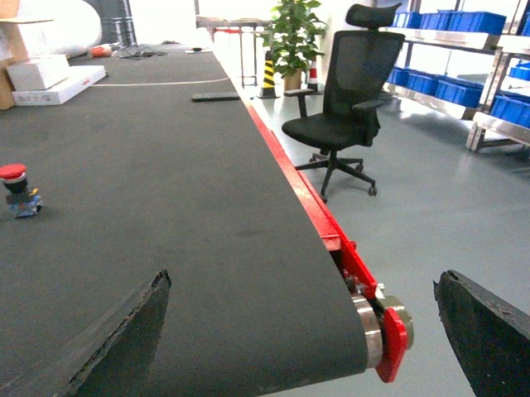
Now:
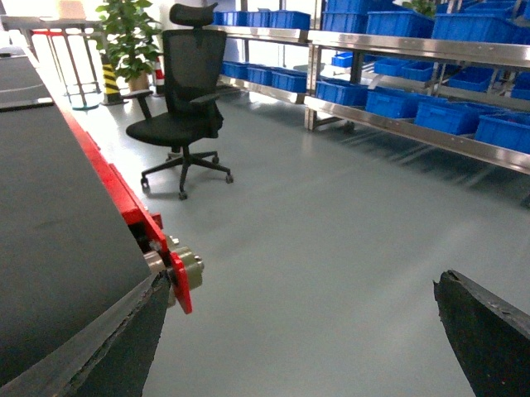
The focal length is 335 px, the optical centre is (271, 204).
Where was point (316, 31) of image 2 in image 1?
[511, 36]
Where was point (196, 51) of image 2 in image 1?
[366, 54]
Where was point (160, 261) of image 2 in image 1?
[370, 309]
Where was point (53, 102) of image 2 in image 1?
[238, 97]
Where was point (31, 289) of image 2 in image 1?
[241, 311]
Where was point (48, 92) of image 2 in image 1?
[233, 86]
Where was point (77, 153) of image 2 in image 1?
[265, 154]
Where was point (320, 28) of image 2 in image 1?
[518, 33]
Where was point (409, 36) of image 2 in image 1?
out of view
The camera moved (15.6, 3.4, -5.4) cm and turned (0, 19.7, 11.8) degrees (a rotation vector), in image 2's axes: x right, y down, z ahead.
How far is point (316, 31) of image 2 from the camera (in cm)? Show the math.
Match in image 1: (511, 36)
Lens distortion: small
Without the rotation = (511, 36) rotated by (0, -19.7, -11.8) degrees = (336, 31)
Parallax in x = 336 - 316 = 20 px
Pixels from centre = 336 - 271 = 65 px
Depth = (focal length · move right - pixels from centre · move ahead) / parallax = (335 · 15.6 - 65 · (-5.4)) / 20 = (5226 - (-351)) / 20 = 5577 / 20 = 278.9 cm
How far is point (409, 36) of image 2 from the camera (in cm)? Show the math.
Match in image 1: out of view, so can't triangulate
Depth by eye ≈ 219.7 cm
